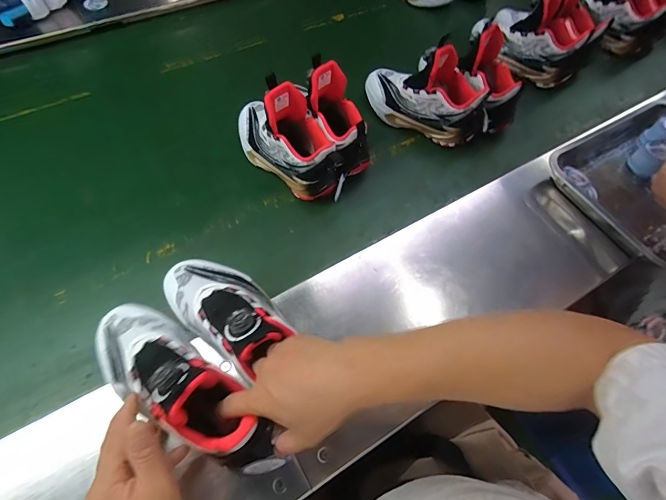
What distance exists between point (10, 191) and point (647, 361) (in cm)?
88.9

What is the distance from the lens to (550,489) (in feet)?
1.52

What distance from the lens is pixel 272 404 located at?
319 mm

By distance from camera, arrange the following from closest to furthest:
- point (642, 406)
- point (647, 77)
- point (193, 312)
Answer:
point (642, 406) → point (193, 312) → point (647, 77)

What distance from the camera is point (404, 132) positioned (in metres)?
0.74

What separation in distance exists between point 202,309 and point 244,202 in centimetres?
25.9

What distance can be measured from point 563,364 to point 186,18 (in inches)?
41.39

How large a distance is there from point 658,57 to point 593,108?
0.35 m

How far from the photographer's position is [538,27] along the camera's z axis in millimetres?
757

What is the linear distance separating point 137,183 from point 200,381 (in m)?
0.44

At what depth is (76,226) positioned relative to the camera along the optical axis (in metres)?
0.61

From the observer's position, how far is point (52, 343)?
52.1 cm

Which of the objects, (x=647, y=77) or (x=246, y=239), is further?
(x=647, y=77)

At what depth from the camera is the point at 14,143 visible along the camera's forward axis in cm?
68.4

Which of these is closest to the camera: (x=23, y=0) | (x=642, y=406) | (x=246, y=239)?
(x=642, y=406)

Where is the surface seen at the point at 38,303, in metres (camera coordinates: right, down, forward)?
(-0.438, 0.079, 0.550)

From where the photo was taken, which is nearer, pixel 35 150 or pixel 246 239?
pixel 246 239

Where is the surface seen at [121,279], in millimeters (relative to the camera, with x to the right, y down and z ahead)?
(-328, 46, 574)

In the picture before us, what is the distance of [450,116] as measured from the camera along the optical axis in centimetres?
67.4

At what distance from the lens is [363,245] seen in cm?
61.4

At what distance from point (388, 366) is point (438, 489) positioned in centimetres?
20.3

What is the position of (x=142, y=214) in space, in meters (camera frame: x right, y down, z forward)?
(-0.326, -0.061, 0.629)
